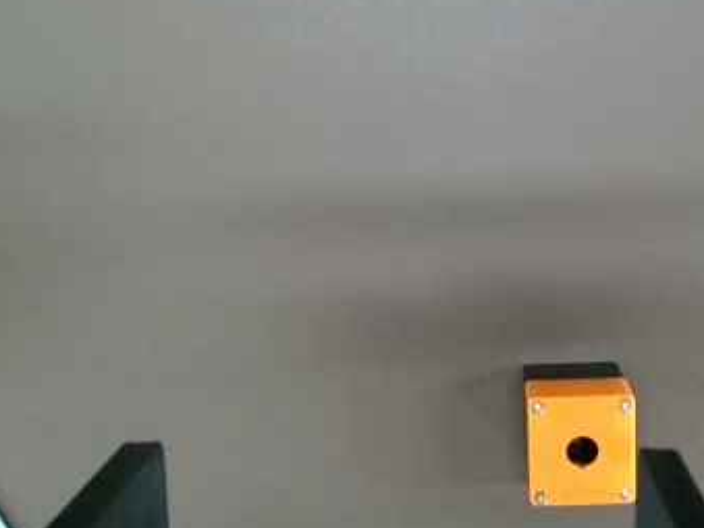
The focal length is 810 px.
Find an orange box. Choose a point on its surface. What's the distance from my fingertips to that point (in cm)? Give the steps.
Where the fingertips would meet: pixel (409, 468), depth ≈ 16.4 cm
Orange box: pixel (578, 416), depth ≈ 53.7 cm
Forward = object depth - fingertip depth = 53.7 - 16.4 = 37.3 cm
Right of the fingertips ≈ 8.8 cm
Down from the fingertips ≈ 10.1 cm
Distance = √(forward² + right² + down²) = √(37.3² + 8.8² + 10.1²) = 39.6 cm
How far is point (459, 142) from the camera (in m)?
0.57
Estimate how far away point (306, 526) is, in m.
0.62
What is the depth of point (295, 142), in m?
0.57
